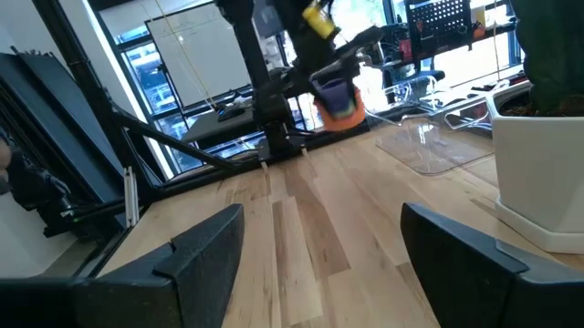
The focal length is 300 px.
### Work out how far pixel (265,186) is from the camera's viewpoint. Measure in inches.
About 25.2in.

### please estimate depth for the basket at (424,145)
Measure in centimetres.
About 58.1cm.

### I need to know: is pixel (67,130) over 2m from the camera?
Yes.

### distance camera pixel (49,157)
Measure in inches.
About 99.3in.

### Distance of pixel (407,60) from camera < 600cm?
Yes.

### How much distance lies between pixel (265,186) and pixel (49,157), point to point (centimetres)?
About 280.1cm.

